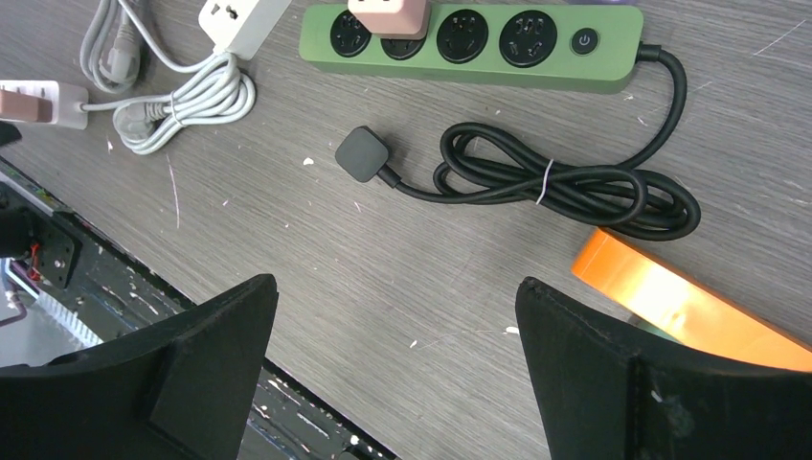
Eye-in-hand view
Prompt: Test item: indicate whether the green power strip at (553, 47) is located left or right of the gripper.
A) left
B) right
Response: B

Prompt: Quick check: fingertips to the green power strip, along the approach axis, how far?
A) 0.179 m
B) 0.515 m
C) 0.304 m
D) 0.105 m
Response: A

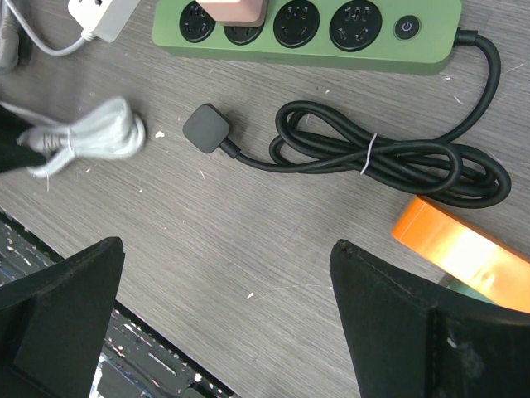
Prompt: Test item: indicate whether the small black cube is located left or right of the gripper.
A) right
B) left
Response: B

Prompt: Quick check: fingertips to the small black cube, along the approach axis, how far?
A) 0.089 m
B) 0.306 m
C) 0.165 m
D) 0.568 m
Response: C

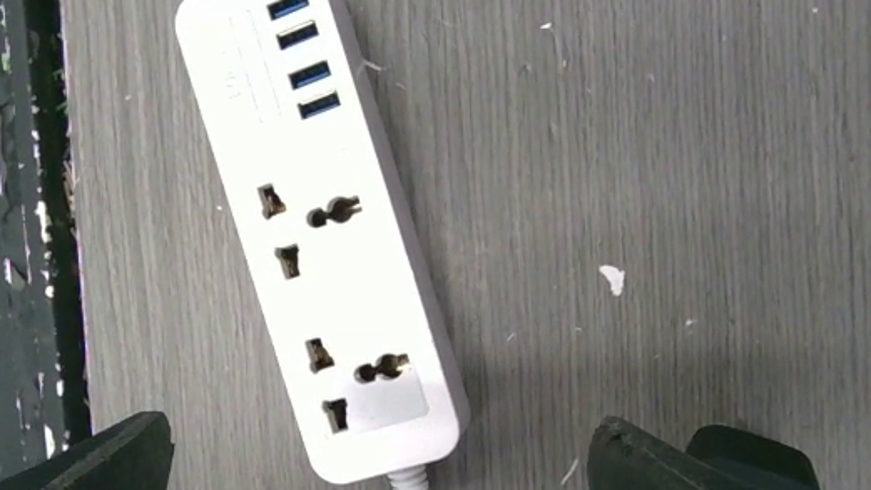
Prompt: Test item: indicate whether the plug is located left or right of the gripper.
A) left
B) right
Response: A

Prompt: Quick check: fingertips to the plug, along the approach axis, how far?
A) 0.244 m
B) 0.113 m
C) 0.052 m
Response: B

